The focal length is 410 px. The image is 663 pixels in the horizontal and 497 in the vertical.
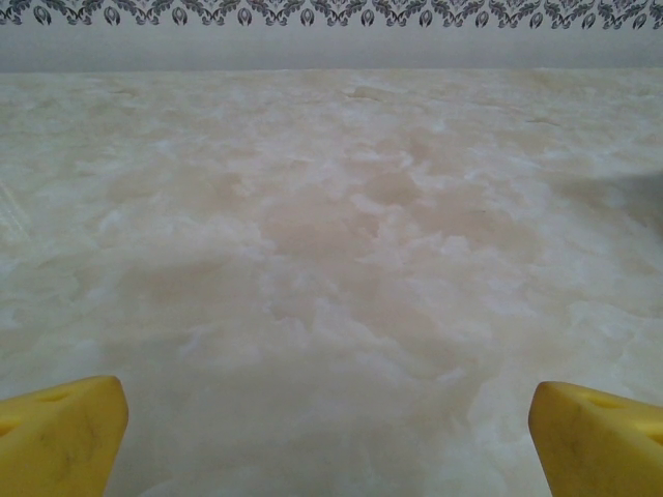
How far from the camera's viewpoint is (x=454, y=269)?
8.91 inches

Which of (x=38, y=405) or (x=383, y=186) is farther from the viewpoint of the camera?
(x=383, y=186)

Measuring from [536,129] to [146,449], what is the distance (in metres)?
0.357

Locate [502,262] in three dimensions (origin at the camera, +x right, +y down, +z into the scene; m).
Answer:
(0.102, 0.006, 0.232)

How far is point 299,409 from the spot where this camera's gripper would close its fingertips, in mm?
81

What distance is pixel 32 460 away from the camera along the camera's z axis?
0.067m

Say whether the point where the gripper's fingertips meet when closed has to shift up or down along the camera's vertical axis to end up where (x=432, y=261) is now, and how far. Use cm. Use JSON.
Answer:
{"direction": "up", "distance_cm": 2.9}

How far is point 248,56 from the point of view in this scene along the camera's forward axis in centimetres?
40.7

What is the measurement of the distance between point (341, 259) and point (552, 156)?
7.99 inches

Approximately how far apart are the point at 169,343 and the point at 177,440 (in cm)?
4.5

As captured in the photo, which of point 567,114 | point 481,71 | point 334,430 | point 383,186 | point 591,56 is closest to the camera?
point 334,430

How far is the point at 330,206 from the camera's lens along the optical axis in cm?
26.0

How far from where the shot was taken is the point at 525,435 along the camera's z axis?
16.4 centimetres

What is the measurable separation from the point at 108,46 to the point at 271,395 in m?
0.382

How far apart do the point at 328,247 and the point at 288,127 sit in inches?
5.38

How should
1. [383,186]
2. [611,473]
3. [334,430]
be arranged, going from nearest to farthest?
[611,473], [334,430], [383,186]

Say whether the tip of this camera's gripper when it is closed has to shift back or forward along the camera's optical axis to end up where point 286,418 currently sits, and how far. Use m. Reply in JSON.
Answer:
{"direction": "forward", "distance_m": 0.071}

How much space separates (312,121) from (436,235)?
15.2 cm

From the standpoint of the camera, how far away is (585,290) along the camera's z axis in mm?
220

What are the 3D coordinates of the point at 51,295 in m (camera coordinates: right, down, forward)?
(-0.137, 0.022, 0.203)

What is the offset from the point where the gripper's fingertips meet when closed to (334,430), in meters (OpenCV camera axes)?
(0.003, 0.037, 0.069)

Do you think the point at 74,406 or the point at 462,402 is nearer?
the point at 74,406

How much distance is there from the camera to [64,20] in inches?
14.44

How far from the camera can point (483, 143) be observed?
0.322m

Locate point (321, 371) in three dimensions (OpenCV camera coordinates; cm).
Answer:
(-0.1, 5.3, 18.1)

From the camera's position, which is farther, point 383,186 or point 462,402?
point 383,186

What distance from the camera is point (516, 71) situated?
1.396ft
